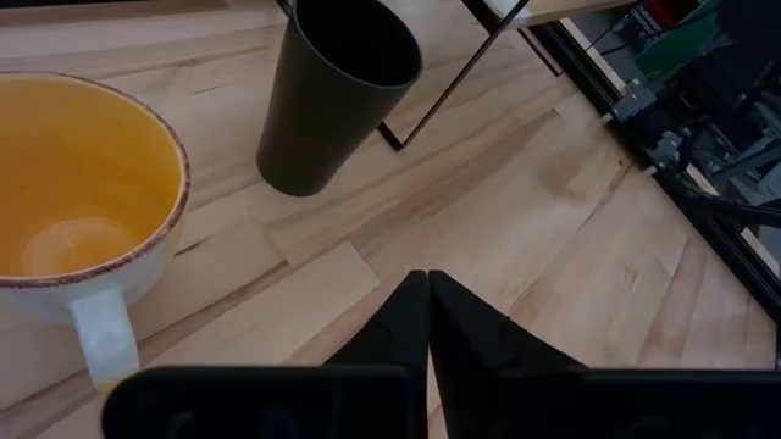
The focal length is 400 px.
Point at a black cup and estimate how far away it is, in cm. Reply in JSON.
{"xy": [350, 61], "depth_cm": 25.5}
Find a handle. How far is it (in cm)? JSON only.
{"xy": [99, 310], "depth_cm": 13.7}
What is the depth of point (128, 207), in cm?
20.8
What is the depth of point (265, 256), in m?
0.263
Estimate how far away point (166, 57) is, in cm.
29.5
